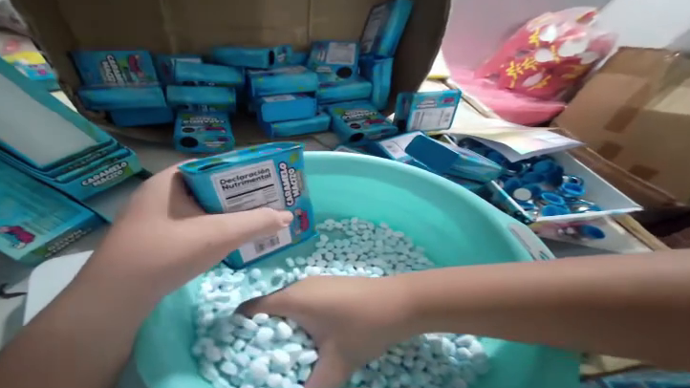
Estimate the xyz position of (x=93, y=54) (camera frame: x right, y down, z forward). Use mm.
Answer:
(-338, -250, 362)

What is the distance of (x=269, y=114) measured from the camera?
17.01 inches

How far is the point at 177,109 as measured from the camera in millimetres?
423

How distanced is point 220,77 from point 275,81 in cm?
8.0

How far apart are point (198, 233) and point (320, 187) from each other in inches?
9.88

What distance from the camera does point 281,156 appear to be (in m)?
0.189

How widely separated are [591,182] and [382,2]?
0.494 meters

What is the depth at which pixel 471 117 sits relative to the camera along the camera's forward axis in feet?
2.196

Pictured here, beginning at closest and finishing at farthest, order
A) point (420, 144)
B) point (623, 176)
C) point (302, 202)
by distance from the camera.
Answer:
1. point (302, 202)
2. point (420, 144)
3. point (623, 176)

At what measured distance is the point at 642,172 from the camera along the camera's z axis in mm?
1116

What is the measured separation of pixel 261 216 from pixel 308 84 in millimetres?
354

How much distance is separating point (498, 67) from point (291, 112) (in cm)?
111.9

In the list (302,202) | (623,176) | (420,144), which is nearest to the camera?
(302,202)

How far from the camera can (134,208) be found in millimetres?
147

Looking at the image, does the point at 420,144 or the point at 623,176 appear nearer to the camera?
the point at 420,144

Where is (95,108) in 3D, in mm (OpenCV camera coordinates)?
(-319, -147, 338)

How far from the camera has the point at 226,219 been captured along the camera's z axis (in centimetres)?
15.2

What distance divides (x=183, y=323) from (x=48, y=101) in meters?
0.366

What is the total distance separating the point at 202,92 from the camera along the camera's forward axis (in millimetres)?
417

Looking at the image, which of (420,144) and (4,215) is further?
(420,144)

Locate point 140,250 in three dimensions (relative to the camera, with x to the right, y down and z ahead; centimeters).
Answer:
(-9.9, 3.6, 12.6)

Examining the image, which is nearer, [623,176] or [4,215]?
[4,215]

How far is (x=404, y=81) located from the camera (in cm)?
53.4
